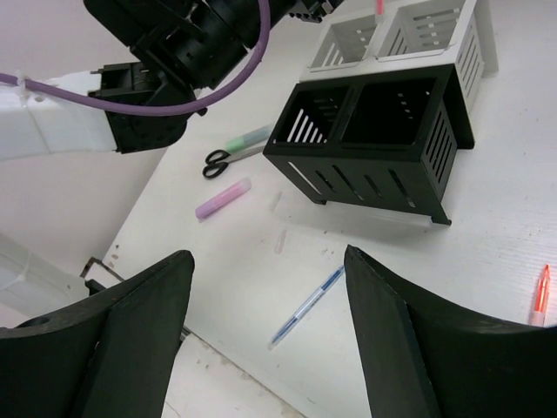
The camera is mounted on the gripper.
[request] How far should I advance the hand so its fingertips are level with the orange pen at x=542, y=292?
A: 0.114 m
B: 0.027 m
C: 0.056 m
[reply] C: 0.056 m
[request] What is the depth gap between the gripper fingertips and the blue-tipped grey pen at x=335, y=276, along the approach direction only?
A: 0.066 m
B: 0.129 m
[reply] B: 0.129 m
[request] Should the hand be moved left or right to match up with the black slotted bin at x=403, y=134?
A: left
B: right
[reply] B: right
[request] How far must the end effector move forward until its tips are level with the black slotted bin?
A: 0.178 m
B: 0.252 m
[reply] B: 0.252 m
